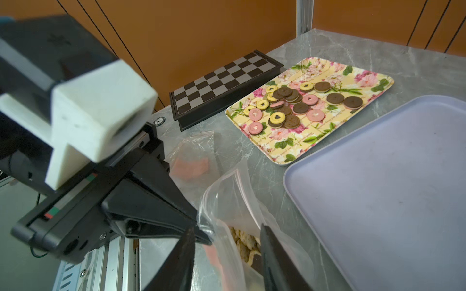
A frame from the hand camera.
With respect to the gripper tips, the lateral displacement of the lilac tray at (376, 191) is 200 millimetres to the right.
Along where the gripper points, the separation between its tips and the floral tray at (284, 143) is 216 millimetres.
In the pointing direction, the distance still to close between the jaws and the lilac tray at (376, 191) is 109 millimetres.
The lateral shift required before the jaws line up with the floral tray at (284, 143) is 105 millimetres to the right.
